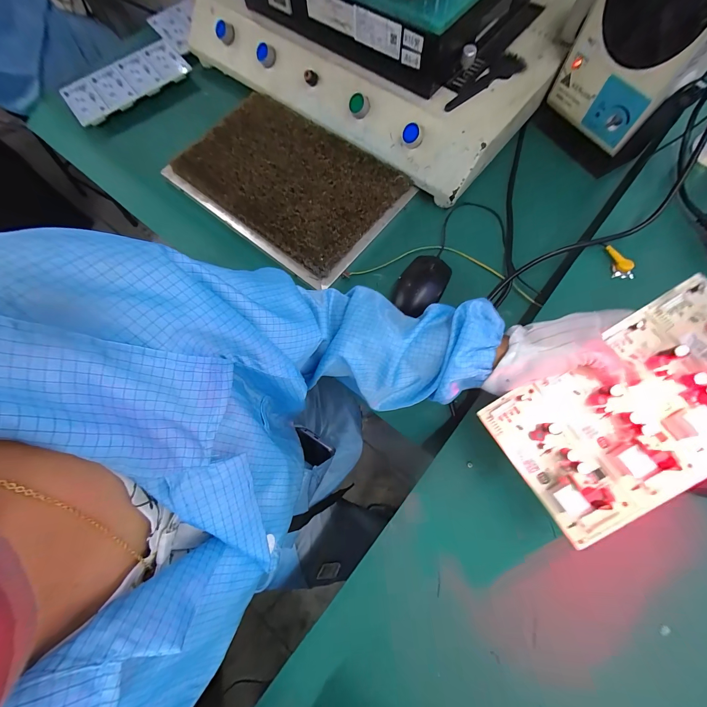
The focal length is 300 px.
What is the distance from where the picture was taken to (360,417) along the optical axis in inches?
24.77

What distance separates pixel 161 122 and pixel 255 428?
71.7 cm

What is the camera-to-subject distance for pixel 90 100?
1.795ft

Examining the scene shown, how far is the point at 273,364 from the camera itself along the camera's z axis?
22.4 centimetres

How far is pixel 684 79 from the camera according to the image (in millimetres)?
367

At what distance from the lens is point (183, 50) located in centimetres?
57.9

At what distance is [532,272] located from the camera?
0.43 m

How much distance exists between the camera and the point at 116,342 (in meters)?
0.14

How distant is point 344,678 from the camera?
10.67 inches

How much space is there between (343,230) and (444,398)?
0.28 meters

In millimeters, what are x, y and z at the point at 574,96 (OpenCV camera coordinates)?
(335, -390, 452)

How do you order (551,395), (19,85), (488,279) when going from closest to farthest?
(551,395)
(488,279)
(19,85)

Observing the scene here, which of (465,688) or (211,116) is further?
(211,116)

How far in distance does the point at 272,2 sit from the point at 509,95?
38.8 cm

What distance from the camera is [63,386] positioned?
0.437ft

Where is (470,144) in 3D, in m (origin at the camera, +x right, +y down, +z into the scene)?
(0.161, -0.287, 0.409)

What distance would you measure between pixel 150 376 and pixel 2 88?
1454mm

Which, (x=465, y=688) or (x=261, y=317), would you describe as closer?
(x=261, y=317)

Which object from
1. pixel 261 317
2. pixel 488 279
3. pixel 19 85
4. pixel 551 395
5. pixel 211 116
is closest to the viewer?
pixel 261 317

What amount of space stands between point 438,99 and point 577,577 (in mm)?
607

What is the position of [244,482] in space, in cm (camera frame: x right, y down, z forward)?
(-7.3, 8.6, 19.9)

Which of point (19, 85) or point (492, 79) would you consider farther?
point (19, 85)

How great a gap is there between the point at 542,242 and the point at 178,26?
0.80m
